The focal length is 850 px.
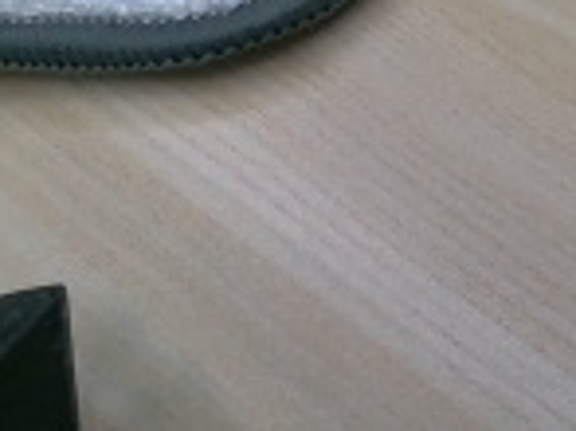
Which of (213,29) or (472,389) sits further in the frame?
(213,29)

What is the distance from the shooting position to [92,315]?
11.0 centimetres

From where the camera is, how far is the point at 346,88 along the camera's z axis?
0.124 metres

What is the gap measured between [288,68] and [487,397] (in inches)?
2.23

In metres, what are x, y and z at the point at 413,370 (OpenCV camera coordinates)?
(0.015, 0.019, 0.102)

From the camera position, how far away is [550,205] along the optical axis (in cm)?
11.1

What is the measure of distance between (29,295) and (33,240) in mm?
34

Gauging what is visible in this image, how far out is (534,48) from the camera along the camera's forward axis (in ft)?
0.410

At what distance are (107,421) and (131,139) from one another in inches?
1.59

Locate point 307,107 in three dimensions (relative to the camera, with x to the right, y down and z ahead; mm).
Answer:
(3, -15, 123)

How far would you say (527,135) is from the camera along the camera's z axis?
11.7 centimetres

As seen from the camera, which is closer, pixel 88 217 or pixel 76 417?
pixel 76 417

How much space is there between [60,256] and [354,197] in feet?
0.128

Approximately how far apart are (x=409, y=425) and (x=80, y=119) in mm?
64

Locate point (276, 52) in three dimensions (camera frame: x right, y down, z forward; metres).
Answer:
(-0.001, -0.024, 0.129)

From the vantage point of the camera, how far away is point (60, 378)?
8.2 cm

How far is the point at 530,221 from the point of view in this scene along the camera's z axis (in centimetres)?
11.0

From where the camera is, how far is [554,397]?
0.322 feet

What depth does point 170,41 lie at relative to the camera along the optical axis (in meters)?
0.122
